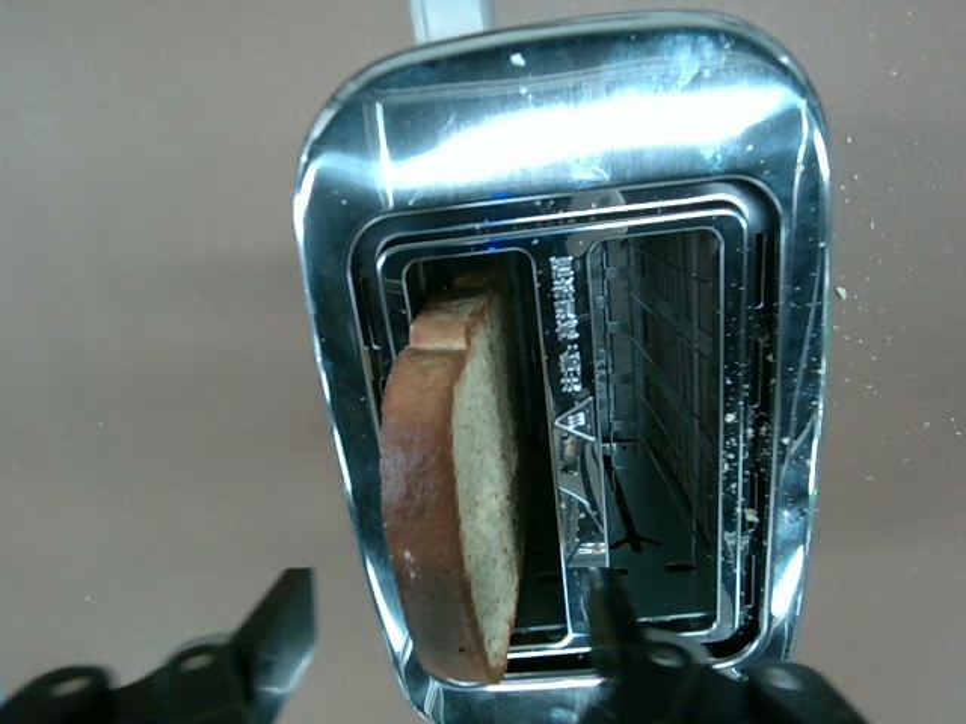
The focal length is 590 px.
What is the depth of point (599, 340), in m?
0.17
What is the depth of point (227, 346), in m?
0.36
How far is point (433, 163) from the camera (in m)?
0.15
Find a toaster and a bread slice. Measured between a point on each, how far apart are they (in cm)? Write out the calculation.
Toaster: pixel (631, 162), depth ≈ 15.2 cm
Bread slice: pixel (450, 456), depth ≈ 13.7 cm
Difference in the image plane ≈ 8.7 cm
Depth difference = 15.2 − 13.7 = 1.5 cm
Straight-line distance = √(difference in the image plane² + depth difference²) = √(8.7² + 1.5²) = 8.8 cm
